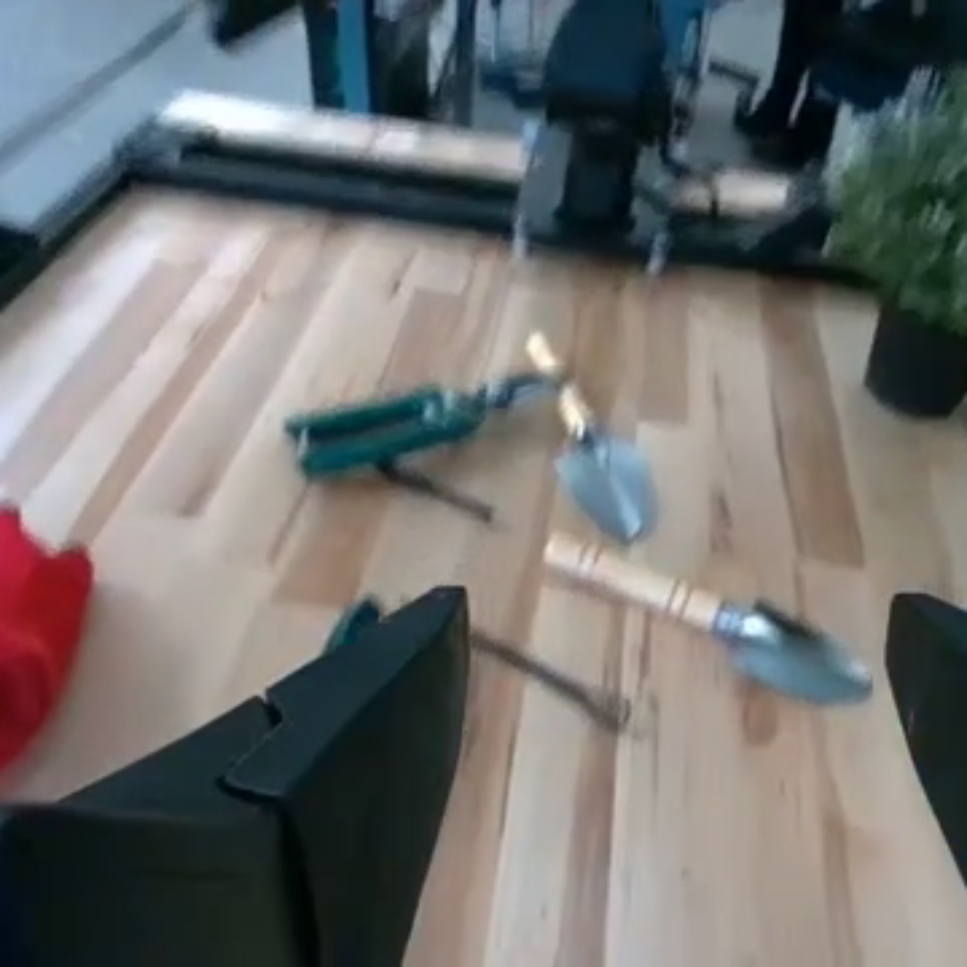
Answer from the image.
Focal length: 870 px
### Turn this picture upside down. Is the trowel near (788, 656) then on the right or left of the wooden handle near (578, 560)?
left

### If someone said the trowel is to the right of the wooden handle in this photo, would they be wrong?
no

